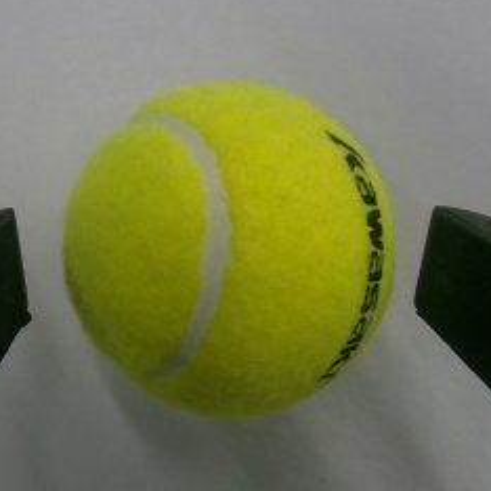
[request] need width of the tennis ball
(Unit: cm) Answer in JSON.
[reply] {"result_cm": 5.8}
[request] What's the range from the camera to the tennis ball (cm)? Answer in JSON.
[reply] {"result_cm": 6.8}
